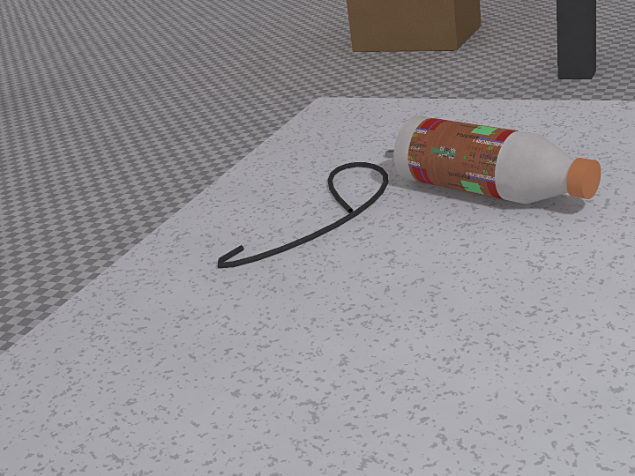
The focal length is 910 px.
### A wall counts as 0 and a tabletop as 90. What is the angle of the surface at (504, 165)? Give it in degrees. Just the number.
25

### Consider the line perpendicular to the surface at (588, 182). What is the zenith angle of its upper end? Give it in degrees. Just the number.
90

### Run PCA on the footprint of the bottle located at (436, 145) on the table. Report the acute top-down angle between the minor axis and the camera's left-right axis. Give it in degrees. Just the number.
44

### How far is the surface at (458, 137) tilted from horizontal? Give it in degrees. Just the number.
32

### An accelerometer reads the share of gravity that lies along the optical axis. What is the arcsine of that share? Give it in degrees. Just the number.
26

